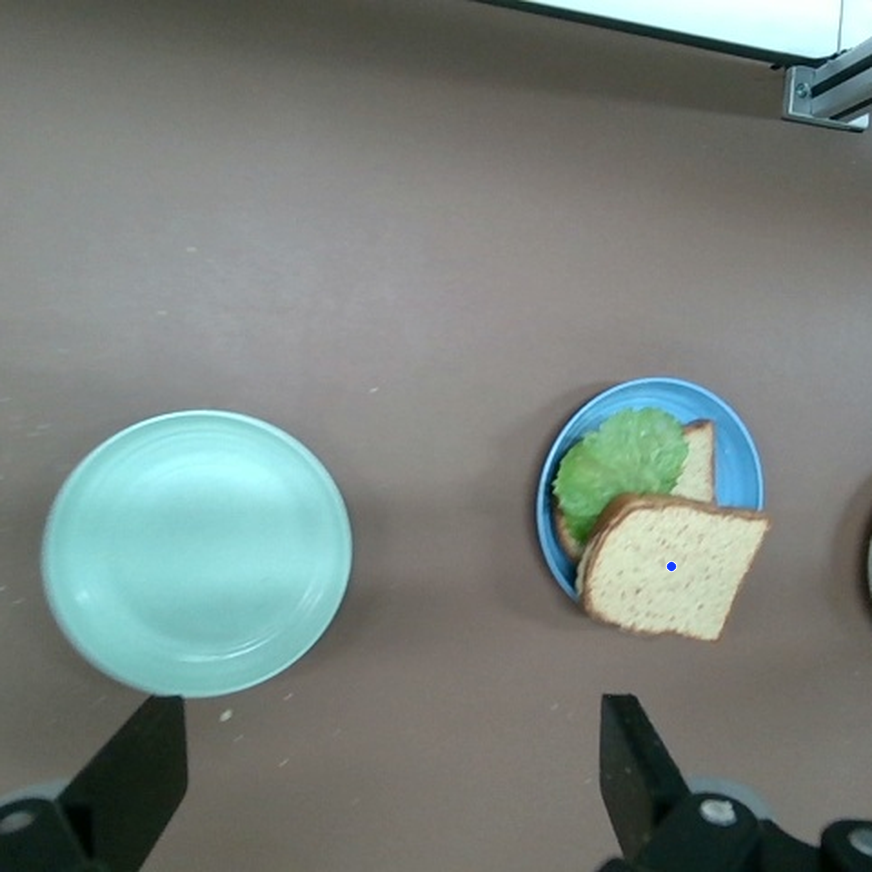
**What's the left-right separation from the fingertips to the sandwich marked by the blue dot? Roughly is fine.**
0.18m to the right

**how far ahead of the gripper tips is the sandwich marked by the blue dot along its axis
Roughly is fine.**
approx. 0.36m

